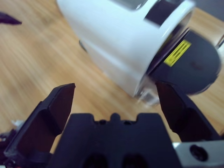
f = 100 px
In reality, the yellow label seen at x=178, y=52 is 1.3cm wide.
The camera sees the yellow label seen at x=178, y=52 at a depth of 14.5cm.
